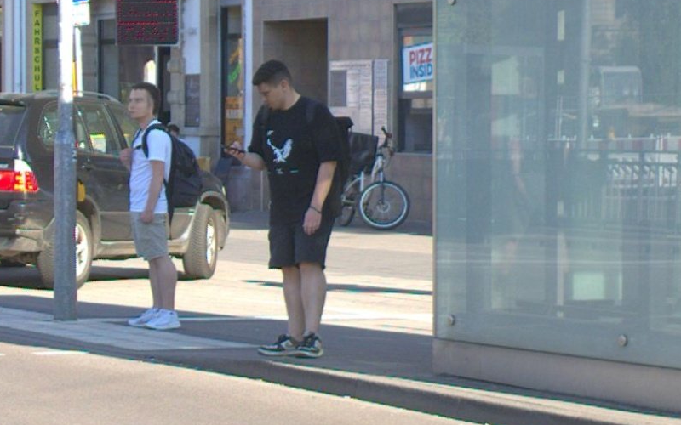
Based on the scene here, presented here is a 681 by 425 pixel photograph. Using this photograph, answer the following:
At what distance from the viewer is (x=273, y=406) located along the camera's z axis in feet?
48.8

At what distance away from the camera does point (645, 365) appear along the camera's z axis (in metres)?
14.1

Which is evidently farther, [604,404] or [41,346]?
[41,346]

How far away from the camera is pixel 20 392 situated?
15.3 metres

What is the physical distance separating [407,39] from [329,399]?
965 inches

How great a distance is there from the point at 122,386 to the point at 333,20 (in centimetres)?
2727

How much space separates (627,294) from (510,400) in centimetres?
78

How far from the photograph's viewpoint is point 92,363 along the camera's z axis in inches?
679

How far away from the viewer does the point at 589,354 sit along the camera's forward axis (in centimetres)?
1450

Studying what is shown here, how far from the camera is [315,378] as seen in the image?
16.0 m

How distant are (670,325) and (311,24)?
1143 inches

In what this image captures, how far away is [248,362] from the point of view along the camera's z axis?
1674 cm

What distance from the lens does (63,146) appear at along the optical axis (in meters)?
25.2

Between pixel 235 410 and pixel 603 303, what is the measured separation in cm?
192

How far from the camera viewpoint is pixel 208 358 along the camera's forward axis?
17261mm

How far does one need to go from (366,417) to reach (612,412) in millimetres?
1325

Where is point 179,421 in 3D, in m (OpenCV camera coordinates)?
(-0.78, 1.01, 14.18)

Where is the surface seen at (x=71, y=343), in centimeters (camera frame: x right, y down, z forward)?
(-171, 83, 1862)

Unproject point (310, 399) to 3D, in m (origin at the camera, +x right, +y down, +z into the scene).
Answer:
(-0.16, 0.97, 15.28)
